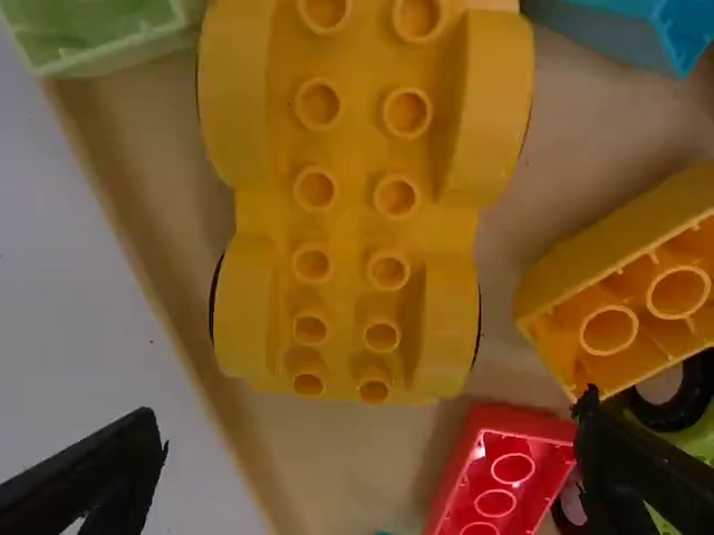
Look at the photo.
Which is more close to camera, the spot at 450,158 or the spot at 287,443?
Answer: Going with the spot at 450,158.
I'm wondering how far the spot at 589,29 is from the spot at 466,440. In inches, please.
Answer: That's roughly 4.4 inches.
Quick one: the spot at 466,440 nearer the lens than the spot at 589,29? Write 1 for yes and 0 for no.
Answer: 0
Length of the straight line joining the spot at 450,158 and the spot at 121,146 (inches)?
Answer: Best guess: 3.3 inches.
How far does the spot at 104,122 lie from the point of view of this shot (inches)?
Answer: I'd say 4.1 inches.
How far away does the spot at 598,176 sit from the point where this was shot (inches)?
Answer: Roughly 4.2 inches from the viewpoint.
